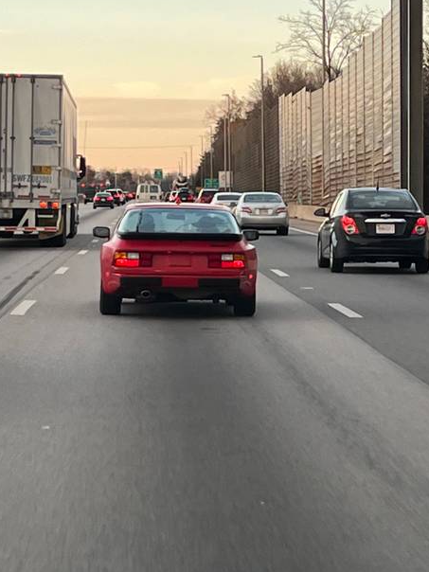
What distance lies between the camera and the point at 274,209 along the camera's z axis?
4565 cm

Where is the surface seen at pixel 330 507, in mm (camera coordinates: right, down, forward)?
(542, 1029, 6457)

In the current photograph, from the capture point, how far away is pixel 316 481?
704 centimetres

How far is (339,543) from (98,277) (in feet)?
60.1

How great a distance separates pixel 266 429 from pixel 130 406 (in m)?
1.29

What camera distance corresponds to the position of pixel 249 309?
16397 millimetres

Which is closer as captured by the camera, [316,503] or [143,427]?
[316,503]

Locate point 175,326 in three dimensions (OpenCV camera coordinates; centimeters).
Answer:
(-43, 45, 1537)

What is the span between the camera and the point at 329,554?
557cm

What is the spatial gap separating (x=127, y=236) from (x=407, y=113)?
39621 mm

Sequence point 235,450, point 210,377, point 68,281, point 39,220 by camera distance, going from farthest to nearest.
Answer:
point 39,220, point 68,281, point 210,377, point 235,450

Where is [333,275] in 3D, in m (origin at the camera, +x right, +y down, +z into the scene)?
(2.11, -0.19, 24.64)

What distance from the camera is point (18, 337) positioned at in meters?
14.0

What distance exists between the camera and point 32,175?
3230 cm

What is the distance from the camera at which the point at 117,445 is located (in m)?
8.02

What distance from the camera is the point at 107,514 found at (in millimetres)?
6261

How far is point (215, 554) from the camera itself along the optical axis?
556 centimetres

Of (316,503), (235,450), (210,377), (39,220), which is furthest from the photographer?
(39,220)

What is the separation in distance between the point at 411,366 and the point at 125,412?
11.4 ft

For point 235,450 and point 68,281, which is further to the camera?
point 68,281

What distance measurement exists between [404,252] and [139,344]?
38.6ft

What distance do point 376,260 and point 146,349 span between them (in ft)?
41.3

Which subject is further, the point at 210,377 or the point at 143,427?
the point at 210,377
